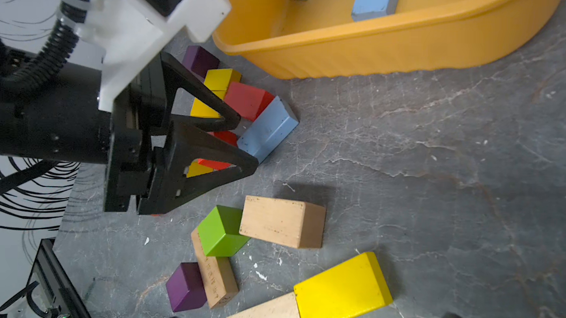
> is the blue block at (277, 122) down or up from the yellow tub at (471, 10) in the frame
down
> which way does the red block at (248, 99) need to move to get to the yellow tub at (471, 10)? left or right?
right
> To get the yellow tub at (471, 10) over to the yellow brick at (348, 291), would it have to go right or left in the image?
left
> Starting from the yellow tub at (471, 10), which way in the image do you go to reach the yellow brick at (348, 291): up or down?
down
